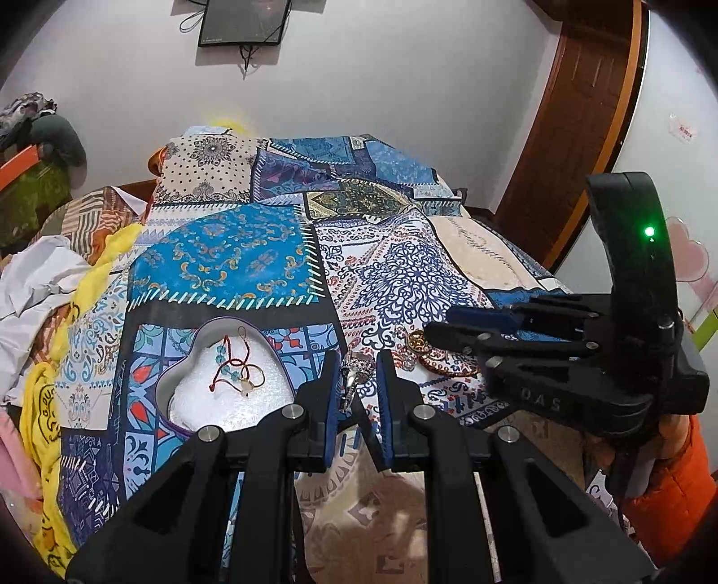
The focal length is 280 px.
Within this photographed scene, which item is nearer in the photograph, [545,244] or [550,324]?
[550,324]

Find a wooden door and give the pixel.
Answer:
(579, 117)

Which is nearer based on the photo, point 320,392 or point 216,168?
point 320,392

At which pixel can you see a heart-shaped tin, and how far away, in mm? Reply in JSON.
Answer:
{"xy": [179, 364], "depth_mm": 163}

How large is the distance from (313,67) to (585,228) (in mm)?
1548

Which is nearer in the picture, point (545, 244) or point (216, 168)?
point (216, 168)

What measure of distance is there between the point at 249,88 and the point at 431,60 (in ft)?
3.414

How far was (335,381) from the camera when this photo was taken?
9.8 cm

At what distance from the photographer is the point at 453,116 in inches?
58.46

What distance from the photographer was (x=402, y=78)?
48.08 inches

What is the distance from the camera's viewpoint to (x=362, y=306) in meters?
0.255

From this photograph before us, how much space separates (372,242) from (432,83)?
61.32 inches

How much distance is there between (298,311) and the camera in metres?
0.264

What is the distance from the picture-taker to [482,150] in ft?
5.763

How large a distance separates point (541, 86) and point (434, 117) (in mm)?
1084

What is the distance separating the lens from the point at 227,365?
179 mm

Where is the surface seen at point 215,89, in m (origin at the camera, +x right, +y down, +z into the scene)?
(-0.712, -0.986, 0.949)

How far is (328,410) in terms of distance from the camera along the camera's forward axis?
0.270 feet

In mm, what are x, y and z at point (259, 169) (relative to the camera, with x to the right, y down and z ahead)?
(-234, -281, 571)
